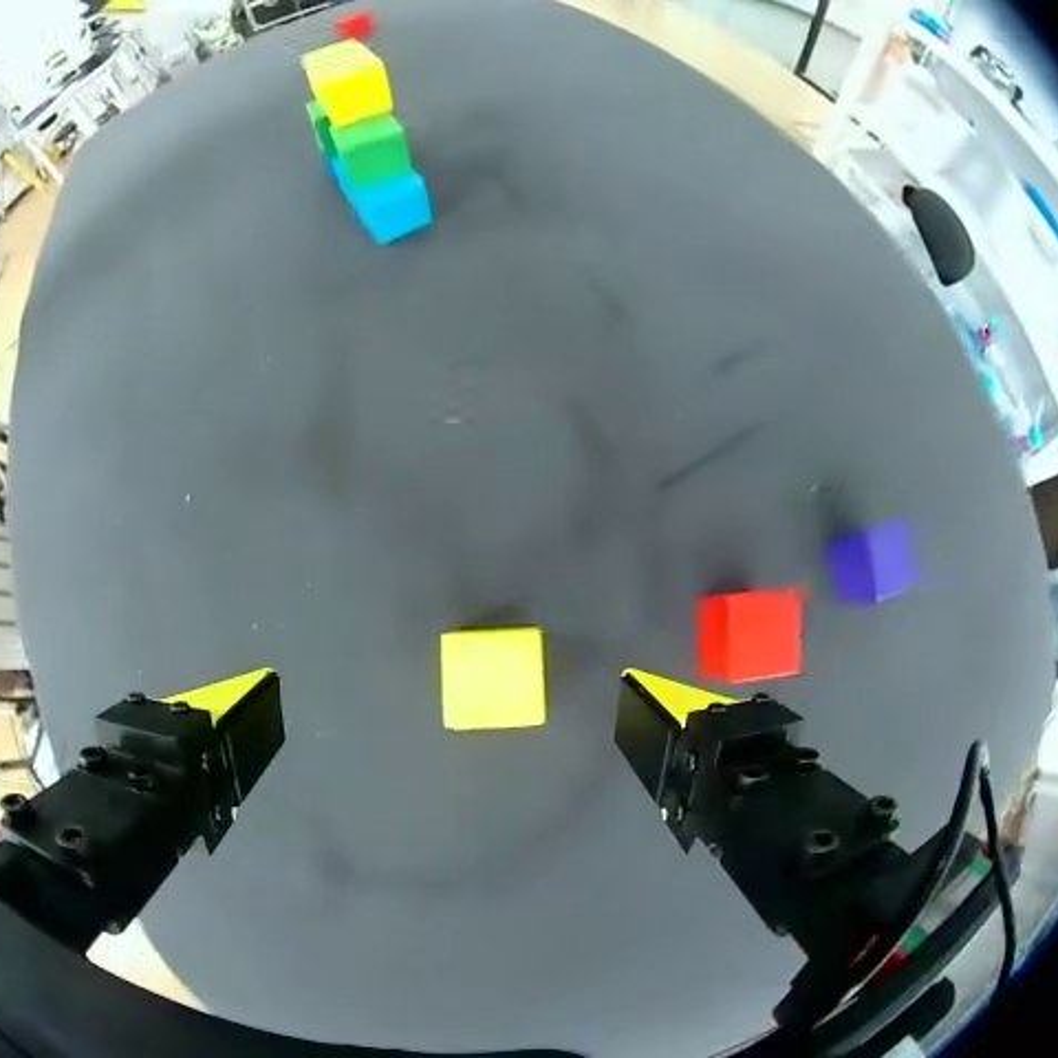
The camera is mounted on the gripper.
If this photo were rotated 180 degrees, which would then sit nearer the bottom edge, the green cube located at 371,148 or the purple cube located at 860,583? the green cube
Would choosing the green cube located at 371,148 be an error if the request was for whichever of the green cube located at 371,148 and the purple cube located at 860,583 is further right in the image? yes
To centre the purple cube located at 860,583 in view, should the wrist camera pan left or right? right
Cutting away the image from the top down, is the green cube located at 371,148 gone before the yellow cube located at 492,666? yes
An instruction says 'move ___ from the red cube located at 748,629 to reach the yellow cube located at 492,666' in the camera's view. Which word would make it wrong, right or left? right
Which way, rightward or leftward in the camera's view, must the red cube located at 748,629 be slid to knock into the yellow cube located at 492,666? leftward
